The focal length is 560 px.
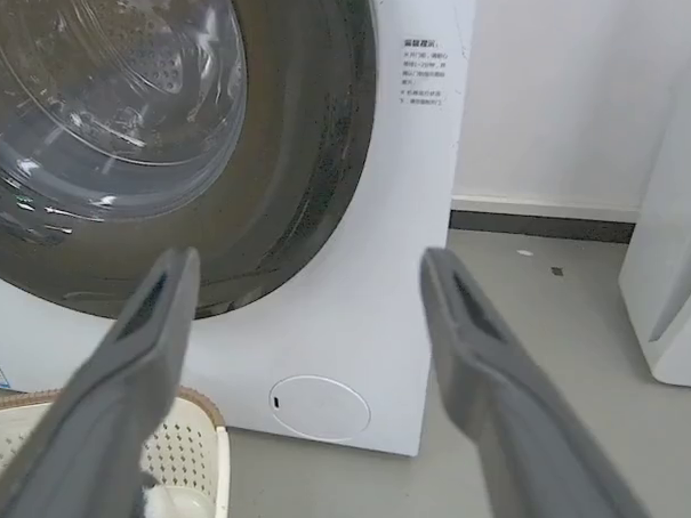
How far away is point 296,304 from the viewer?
1.760ft

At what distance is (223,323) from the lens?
57.0 centimetres

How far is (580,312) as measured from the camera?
889 millimetres

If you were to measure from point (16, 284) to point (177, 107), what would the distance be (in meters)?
0.243

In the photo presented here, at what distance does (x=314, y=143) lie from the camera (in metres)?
0.394

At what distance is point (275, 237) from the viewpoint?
449 millimetres

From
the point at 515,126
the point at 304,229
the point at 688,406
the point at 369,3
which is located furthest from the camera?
the point at 515,126

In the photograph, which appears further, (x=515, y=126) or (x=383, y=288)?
(x=515, y=126)

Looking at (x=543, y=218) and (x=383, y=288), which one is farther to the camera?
(x=543, y=218)

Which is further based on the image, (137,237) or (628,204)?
(628,204)

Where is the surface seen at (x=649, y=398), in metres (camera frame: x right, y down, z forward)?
(0.388, 0.178, 0.758)

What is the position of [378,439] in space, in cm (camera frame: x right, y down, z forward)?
(3.6, 20.1, 64.4)

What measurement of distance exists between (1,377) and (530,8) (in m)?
0.884

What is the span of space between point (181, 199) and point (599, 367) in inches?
24.06

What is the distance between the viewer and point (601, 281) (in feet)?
3.106

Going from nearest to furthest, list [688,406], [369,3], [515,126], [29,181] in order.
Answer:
[369,3], [29,181], [688,406], [515,126]

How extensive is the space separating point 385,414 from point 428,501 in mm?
117

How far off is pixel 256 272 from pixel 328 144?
0.135m

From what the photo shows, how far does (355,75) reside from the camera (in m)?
0.355

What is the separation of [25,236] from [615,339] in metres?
0.774

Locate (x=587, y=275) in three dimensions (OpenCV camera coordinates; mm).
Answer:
(394, 26, 957)

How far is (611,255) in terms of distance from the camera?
100.2 cm

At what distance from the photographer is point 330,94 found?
369 millimetres
